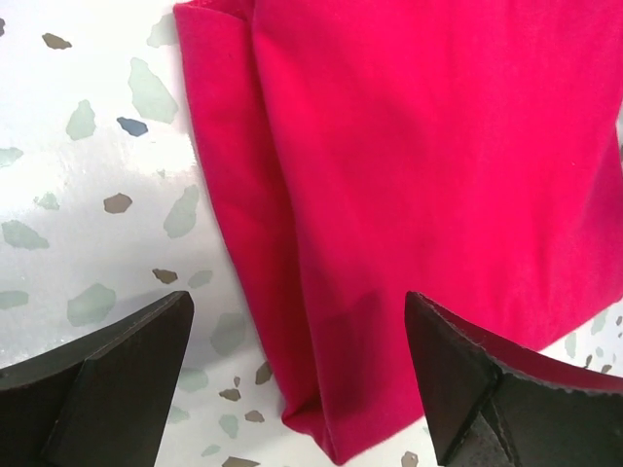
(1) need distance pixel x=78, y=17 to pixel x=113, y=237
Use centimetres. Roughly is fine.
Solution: They're about 8cm apart.
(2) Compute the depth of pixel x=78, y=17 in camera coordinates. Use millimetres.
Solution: Roughly 141mm from the viewpoint.
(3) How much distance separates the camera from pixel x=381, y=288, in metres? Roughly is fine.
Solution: 0.17m from the camera.
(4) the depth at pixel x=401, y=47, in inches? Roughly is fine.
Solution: Somewhere near 6in.
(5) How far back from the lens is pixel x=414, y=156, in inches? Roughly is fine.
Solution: Maybe 7in.
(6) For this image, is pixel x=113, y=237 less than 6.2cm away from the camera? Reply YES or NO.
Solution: NO
